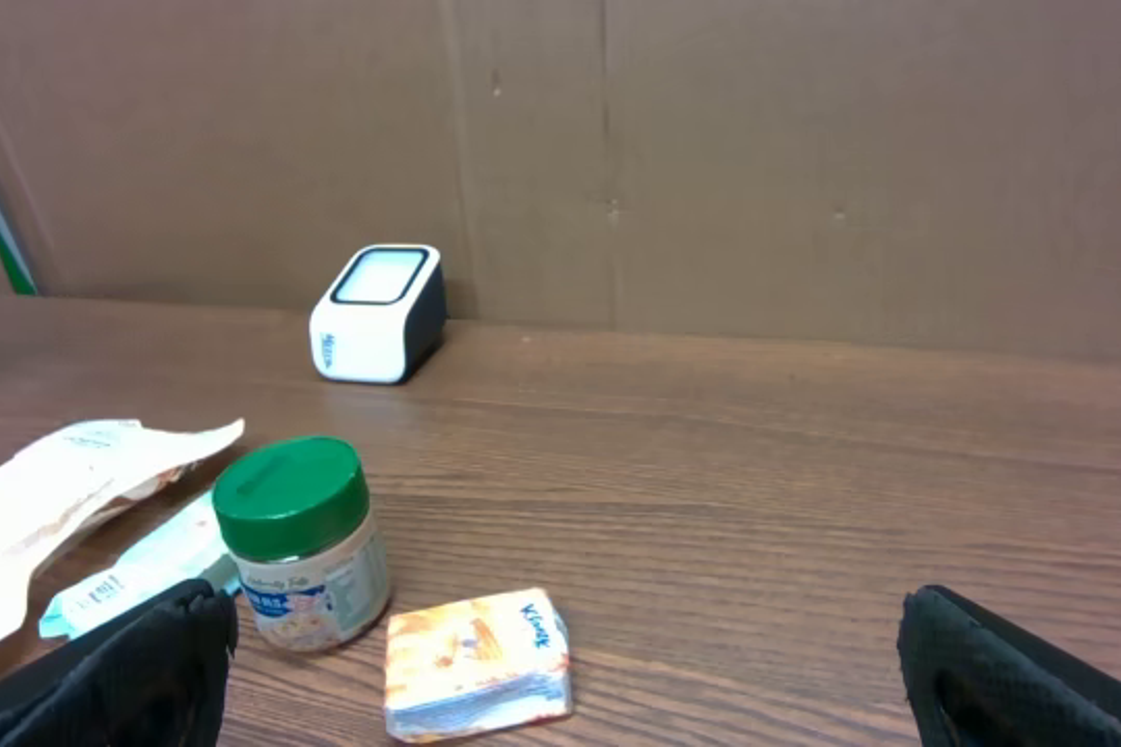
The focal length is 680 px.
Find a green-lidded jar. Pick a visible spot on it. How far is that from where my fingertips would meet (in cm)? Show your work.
Where the fingertips would meet: pixel (578, 618), depth ≈ 9.5 cm
Green-lidded jar: pixel (297, 521), depth ≈ 28.8 cm
Ahead = object depth − fingertip depth = 28.8 − 9.5 = 19.3 cm
Right of the fingertips ≈ -12.1 cm
Down from the fingertips ≈ 3.0 cm
Total distance = √(ahead² + right² + down²) = √(19.3² + (-12.1)² + 3.0²) = 23.0 cm
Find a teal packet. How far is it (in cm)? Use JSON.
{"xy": [181, 552], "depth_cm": 35.8}
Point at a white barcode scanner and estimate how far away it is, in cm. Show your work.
Position in the image: (380, 312)
Opposite edges: (312, 314), (445, 314)
Span in the image = 445 − 312 = 133 px
Real span ≈ 11.4 cm
Distance from the camera = focal length × real span / span in the image = 680 × 11.4 / 133 = 58.3 cm
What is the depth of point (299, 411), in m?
0.541
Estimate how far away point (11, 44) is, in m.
0.726
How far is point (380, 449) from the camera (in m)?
0.485
